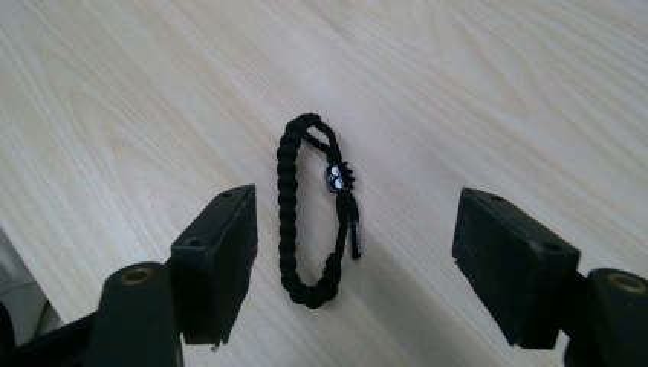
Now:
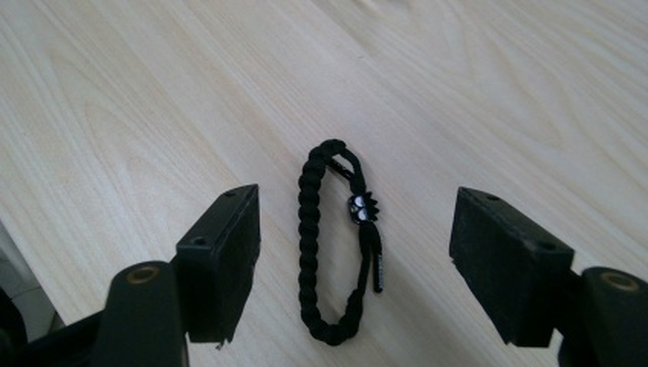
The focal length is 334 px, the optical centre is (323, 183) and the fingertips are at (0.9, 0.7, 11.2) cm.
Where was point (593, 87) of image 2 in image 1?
[554, 61]
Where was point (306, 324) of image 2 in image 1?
[286, 289]
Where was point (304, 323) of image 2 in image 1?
[284, 288]
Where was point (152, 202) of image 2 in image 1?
[136, 182]
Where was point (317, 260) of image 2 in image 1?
[295, 228]
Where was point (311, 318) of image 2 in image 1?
[290, 282]
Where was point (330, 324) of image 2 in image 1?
[309, 286]
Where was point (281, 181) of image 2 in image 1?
[262, 157]
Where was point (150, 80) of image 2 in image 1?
[134, 68]
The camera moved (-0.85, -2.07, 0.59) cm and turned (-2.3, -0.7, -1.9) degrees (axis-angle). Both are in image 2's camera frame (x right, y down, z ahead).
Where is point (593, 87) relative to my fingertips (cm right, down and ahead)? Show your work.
Same point in image 1: (554, 61)
Lens distortion: small
Corrected for the turn = (554, 61) rotated by (2.3, 0.7, 1.9) degrees = (568, 52)
Parallax in y = 52 − 87 = -35 px
Pixels from centre = 52 − 183 = -131 px
Depth = (focal length × move down − pixels from centre × move ahead) / parallax = (334 × (-2.07) − (-131) × 0.59) / (-35) = (-691.38 − (-77.29)) / (-35) = -614.09 / (-35) = 17.5 cm
Right of the camera ≈ 14.4 cm
Down from the camera ≈ -5.1 cm
From the fingertips = (right, down, depth) − fingertips = (14.4, -5.1, 17.5) − (0.9, 0.7, 11.2) = (13.5, -5.8, 6.3) cm
Is that point where the fingertips would close? no
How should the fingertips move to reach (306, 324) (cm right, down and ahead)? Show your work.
Same point in image 1: (286, 289)
Lens distortion: small
Corrected for the turn = (286, 289) rotated by (2.3, 0.7, 1.9) degrees = (287, 273)
Parallax in y = 273 − 324 = -51 px
Pixels from centre = 273 − 183 = 90 px
Depth = (focal length × move down − pixels from centre × move ahead) / parallax = (334 × (-2.07) − 90 × 0.59) / (-51) = (-691.38 − 53.1) / (-51) = -744.48 / (-51) = 14.6 cm
Right of the camera = (x − centre x) × depth / focal length = (306 − 323) × 14.6 / 334 = -0.7 cm
Down from the camera = (y − centre y) × depth / focal length = (324 − 183) × 14.6 / 334 = 6.2 cm
From the fingertips = (right, down, depth) − fingertips = (-0.7, 6.2, 14.6) − (0.9, 0.7, 11.2) = (-1.6, 5.5, 3.4) cm
Is that point where the fingertips would close? no
